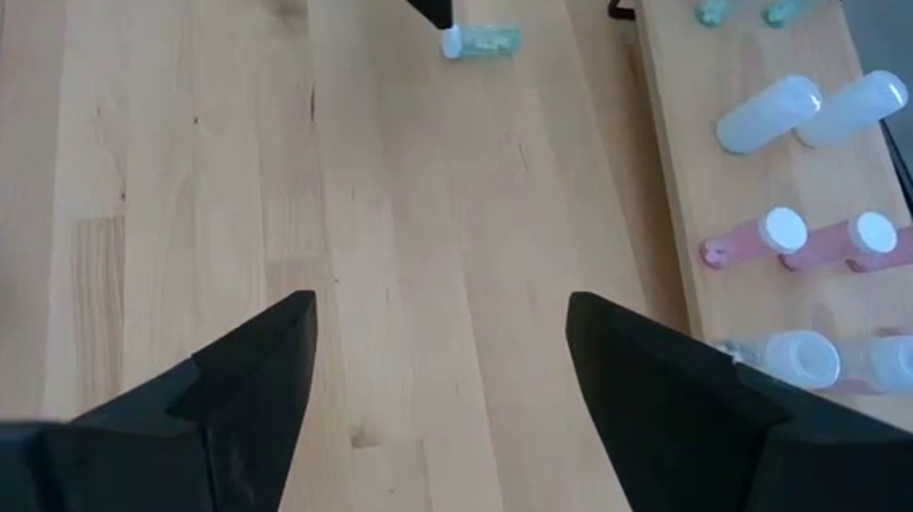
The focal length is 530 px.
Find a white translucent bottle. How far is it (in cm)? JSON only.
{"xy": [871, 98], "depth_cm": 36.7}
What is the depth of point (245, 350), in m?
0.077
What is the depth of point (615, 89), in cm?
46.3
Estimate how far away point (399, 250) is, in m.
0.390
